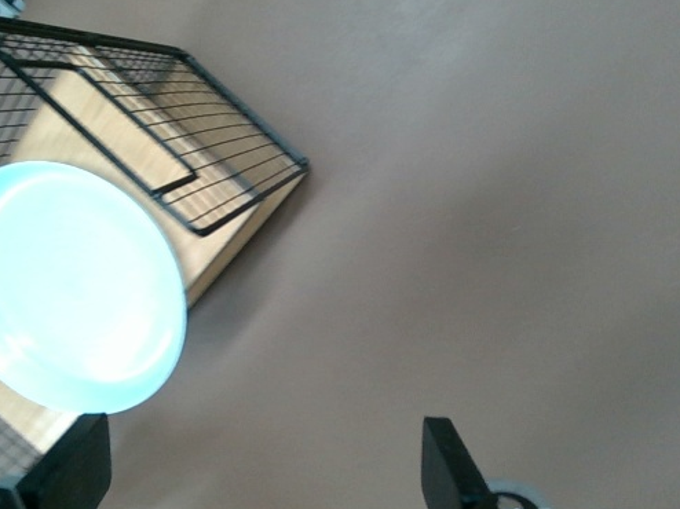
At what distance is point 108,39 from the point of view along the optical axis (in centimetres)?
34.6

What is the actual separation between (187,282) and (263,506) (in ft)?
1.208

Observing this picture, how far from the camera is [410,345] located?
0.523 meters

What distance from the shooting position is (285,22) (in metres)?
0.451

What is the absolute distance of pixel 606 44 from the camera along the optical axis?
42.0 cm

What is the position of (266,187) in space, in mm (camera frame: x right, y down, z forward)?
(-52, -47, 373)

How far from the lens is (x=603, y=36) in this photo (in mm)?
418

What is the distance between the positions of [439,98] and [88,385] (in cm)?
36.1

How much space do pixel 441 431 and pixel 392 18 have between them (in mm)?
383

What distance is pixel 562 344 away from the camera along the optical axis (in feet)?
1.632

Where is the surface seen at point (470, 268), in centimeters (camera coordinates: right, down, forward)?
(11.7, 1.3, 49.0)

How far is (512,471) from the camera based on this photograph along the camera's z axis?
54.5 centimetres

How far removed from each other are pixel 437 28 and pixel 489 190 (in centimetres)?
14.3

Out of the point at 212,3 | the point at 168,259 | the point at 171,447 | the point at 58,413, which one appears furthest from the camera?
the point at 171,447

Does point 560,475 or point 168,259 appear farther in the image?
point 560,475

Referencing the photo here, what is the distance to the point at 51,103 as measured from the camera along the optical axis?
0.264 metres

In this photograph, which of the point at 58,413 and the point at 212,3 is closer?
the point at 58,413

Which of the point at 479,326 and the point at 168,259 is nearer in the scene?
the point at 168,259

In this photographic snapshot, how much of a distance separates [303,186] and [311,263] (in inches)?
2.96

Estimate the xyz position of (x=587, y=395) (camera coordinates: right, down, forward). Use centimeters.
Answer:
(22.7, 13.0, 50.8)

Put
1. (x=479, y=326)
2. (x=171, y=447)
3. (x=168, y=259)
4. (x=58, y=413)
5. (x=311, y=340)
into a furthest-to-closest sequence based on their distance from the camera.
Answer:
(x=171, y=447), (x=311, y=340), (x=479, y=326), (x=58, y=413), (x=168, y=259)

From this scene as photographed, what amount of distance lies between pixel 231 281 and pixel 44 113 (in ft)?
0.809

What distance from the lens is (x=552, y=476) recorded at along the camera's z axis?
0.539 meters
